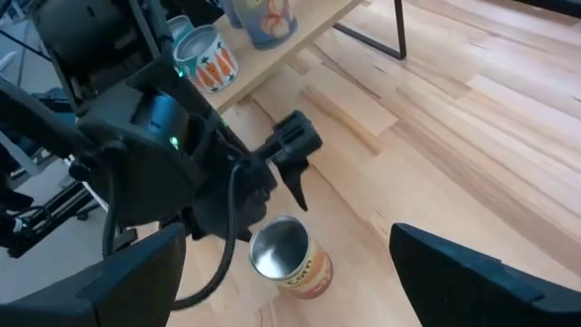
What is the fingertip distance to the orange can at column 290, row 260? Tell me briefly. roughly 0.222m
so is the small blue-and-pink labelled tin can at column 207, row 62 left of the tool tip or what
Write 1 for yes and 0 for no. 1
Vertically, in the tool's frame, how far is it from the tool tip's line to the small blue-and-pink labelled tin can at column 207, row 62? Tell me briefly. Jog 0.053m up.
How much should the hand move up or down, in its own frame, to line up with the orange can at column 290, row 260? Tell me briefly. You'd move 0.133m down.
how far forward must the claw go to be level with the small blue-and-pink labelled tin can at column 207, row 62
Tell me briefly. About 0.321m.
